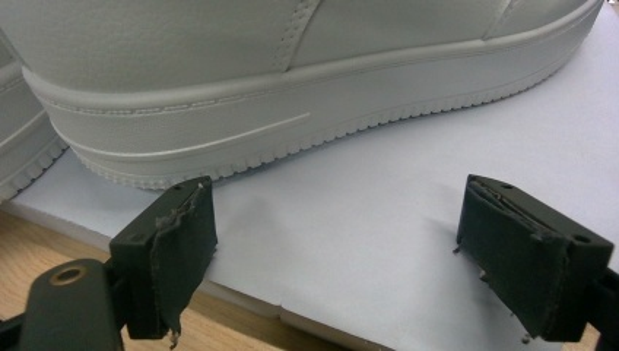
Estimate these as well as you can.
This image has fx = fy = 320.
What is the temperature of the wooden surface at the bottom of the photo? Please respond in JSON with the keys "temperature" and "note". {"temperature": null, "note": "The temperature of the wooden surface cannot be determined from a photo."}
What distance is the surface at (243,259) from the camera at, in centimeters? Approx. 10.3 cm
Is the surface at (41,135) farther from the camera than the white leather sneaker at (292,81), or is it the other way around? The surface at (41,135)
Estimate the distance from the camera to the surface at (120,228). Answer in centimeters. Approx. 10.8 cm
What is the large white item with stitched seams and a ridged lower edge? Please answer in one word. Sneaker
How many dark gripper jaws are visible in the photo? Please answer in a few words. Two gripper jaws.
